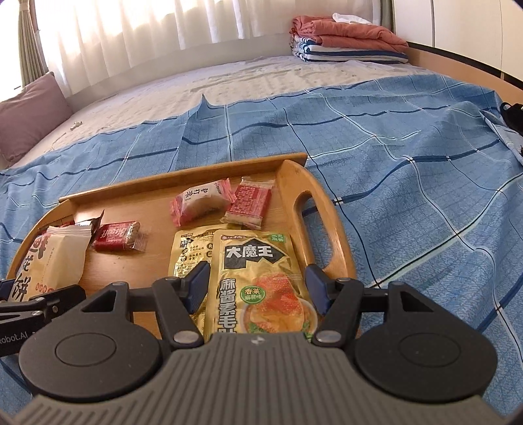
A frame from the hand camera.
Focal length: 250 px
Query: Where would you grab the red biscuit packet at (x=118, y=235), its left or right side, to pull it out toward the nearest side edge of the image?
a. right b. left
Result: b. left
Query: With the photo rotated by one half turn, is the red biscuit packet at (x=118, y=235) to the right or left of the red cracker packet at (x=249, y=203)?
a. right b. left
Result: a. right
